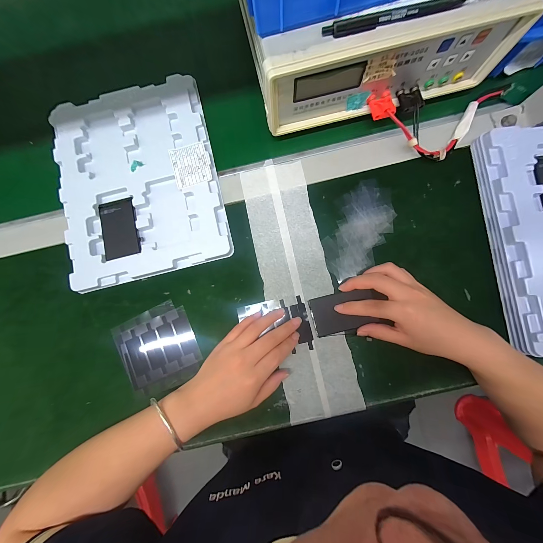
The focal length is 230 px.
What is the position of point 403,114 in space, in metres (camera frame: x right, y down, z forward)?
(0.172, -0.204, 0.297)

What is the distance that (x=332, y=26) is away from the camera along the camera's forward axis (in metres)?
0.227

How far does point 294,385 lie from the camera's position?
0.286 meters

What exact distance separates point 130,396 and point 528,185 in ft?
1.843

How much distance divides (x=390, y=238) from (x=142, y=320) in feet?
1.145

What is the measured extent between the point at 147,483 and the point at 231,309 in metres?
1.002

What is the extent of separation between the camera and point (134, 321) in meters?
0.307

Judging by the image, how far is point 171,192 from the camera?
318 millimetres

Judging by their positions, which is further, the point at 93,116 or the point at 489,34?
the point at 93,116

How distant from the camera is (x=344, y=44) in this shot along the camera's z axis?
23.3cm

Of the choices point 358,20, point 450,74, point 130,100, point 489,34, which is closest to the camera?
point 358,20

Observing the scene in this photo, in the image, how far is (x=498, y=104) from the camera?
0.321 m

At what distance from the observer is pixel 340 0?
0.218 meters

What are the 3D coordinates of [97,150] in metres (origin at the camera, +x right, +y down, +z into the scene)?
(-0.255, -0.178, 0.335)

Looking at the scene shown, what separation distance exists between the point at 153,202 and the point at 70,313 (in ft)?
0.606

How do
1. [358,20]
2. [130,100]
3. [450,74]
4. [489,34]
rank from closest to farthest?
[358,20] < [489,34] < [450,74] < [130,100]

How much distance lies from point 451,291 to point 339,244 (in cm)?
15.3

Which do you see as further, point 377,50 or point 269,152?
point 269,152

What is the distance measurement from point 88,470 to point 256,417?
0.585 feet

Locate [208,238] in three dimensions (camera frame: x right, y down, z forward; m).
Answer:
(-0.085, -0.044, 0.305)

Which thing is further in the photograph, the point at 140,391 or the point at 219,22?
the point at 219,22

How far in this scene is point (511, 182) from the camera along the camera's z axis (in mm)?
278

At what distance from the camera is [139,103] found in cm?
33.2
